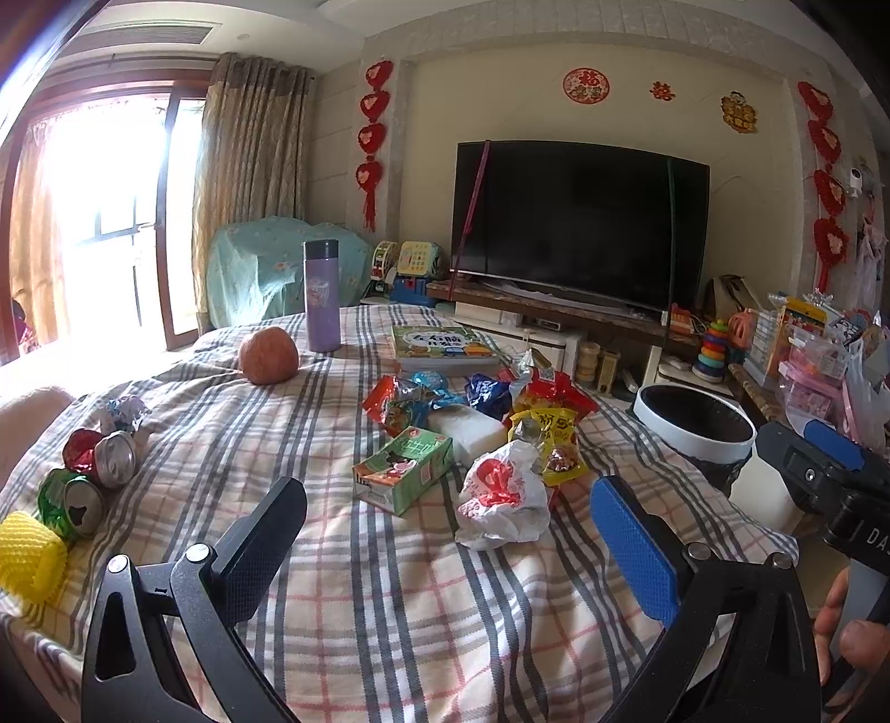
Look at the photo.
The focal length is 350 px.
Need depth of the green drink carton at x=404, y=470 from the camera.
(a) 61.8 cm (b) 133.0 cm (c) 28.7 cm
c
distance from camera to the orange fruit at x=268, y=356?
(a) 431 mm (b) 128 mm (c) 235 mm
a
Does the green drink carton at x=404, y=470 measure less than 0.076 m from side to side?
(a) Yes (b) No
a
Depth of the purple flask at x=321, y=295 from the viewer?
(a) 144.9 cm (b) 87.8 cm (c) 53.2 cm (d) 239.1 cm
c
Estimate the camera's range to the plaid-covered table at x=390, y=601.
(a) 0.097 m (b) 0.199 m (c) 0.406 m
b
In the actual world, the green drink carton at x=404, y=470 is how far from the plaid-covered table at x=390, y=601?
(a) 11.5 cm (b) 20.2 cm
a
